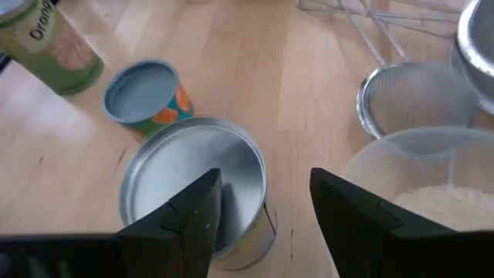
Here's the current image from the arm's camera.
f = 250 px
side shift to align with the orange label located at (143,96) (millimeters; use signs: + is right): -93
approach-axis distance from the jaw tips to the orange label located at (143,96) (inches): 4.1
